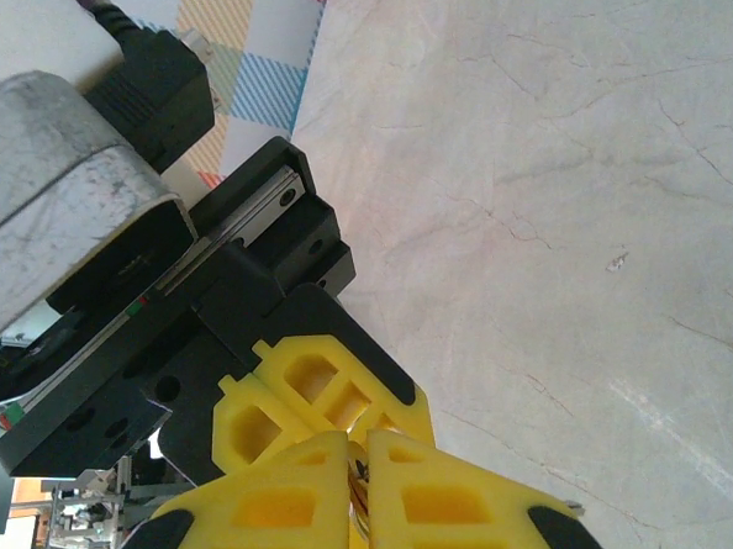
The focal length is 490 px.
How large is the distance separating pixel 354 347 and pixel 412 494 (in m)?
0.05

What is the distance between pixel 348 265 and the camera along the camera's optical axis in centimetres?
17.5

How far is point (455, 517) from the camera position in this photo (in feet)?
0.24

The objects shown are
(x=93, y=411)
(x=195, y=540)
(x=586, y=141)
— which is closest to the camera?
(x=195, y=540)

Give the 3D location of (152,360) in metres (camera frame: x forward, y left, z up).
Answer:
(0.116, 0.052, -0.021)

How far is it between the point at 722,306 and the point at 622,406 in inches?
2.22

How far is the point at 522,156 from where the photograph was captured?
0.27 meters

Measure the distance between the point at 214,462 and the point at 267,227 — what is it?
68 millimetres

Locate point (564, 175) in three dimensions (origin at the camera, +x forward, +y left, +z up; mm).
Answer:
(244, -99, 49)

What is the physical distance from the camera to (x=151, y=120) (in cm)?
7.0

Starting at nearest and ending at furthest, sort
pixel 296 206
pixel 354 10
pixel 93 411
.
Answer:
pixel 93 411, pixel 296 206, pixel 354 10

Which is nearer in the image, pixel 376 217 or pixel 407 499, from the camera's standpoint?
pixel 407 499

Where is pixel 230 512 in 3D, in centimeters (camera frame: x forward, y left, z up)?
(6.5, 1.9, -3.3)

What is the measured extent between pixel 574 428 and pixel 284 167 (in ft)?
0.59

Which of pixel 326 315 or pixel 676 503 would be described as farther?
pixel 676 503

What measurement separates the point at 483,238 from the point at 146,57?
0.805 ft

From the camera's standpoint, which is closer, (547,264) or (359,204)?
(547,264)

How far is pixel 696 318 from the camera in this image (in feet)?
0.60

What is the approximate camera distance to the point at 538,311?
25.0 cm

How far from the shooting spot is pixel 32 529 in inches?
117.87

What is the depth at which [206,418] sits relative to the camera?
0.11 m

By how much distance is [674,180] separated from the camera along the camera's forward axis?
0.642ft

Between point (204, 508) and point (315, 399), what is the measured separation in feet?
0.18
